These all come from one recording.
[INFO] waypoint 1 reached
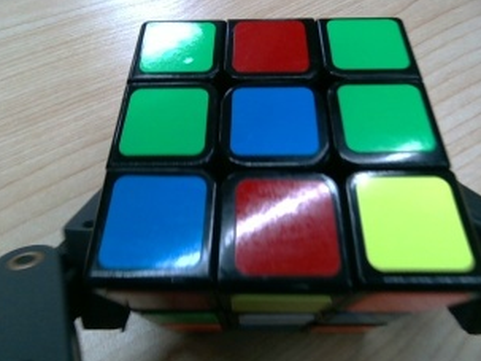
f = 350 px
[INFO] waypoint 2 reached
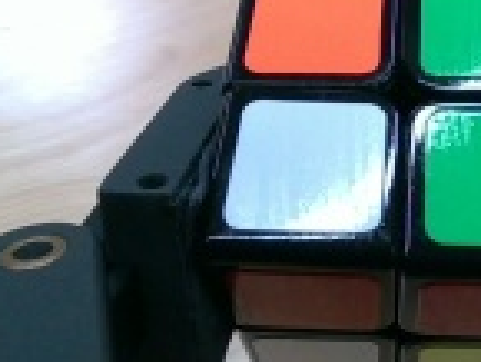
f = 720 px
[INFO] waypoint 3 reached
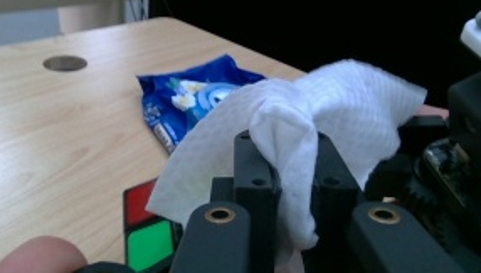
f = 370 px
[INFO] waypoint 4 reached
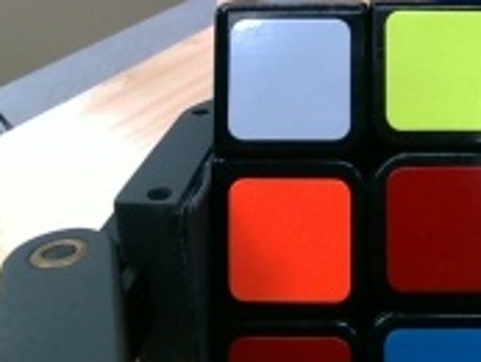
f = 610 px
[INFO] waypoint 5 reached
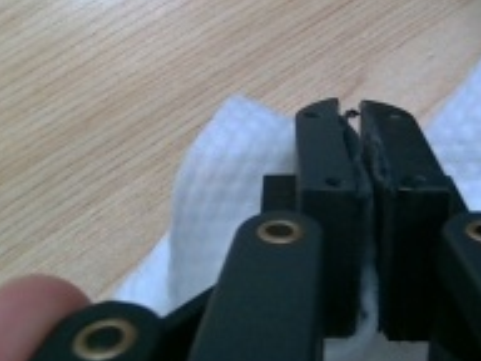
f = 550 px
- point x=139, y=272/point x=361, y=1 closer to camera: point x=139, y=272
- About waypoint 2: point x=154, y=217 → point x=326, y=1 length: 35 mm
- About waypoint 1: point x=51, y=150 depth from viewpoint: 127 mm
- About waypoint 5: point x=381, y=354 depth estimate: 83 mm
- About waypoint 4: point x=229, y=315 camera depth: 86 mm
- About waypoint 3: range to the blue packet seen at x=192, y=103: 335 mm
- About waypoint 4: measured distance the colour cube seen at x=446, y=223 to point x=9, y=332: 52 mm
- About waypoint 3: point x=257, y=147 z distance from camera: 92 mm
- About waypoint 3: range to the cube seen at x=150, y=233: 116 mm
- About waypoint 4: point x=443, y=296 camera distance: 79 mm
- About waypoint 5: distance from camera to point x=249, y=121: 104 mm
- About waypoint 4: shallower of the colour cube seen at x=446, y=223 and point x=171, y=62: the colour cube seen at x=446, y=223
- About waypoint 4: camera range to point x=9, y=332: 65 mm
